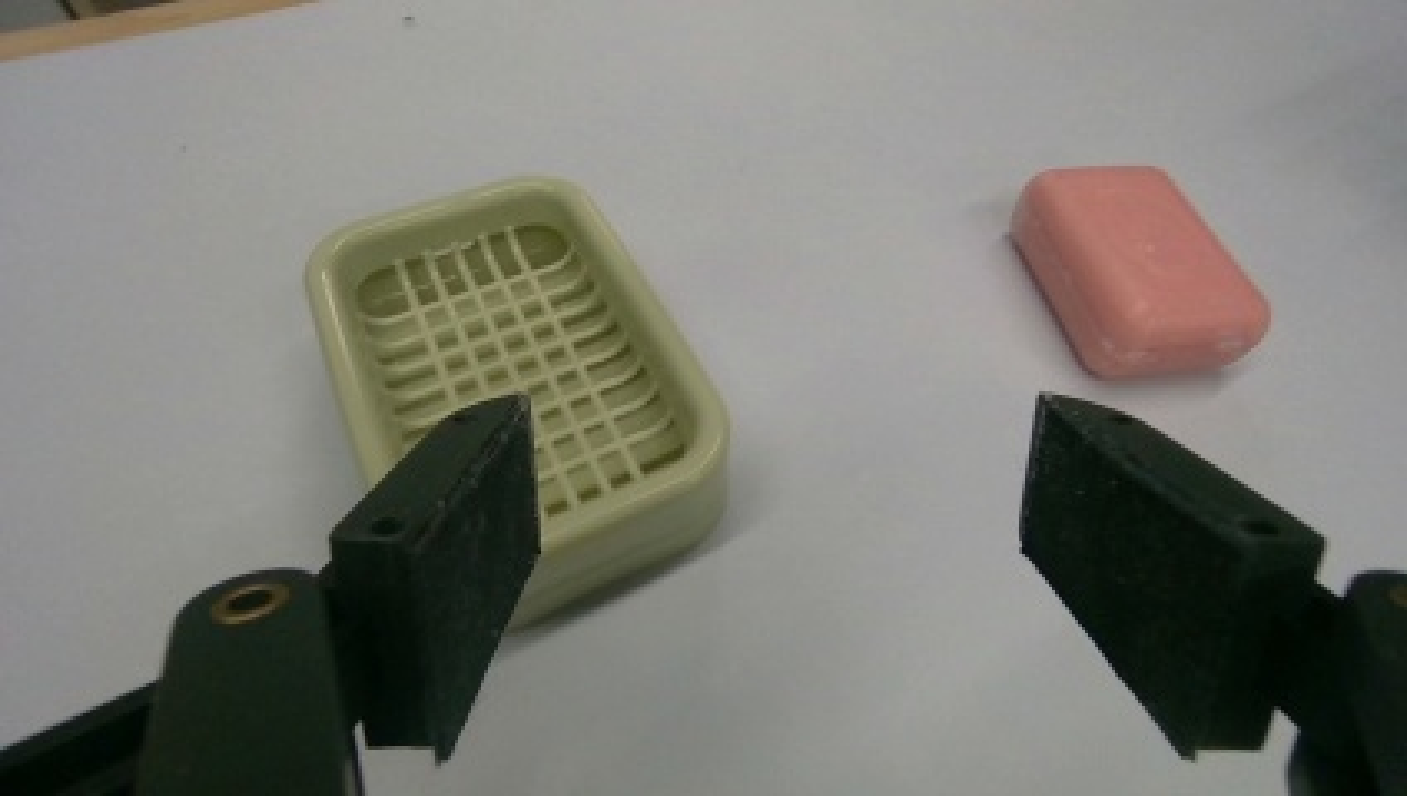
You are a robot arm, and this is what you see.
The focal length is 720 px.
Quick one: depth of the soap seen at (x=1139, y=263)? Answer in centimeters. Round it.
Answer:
22 cm
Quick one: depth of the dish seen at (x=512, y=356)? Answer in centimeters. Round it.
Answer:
20 cm
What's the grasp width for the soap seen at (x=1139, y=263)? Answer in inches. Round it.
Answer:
2 in
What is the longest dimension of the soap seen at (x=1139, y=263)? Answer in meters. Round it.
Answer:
0.08 m
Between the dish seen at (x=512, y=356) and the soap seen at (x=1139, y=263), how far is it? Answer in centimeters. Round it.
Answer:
19 cm
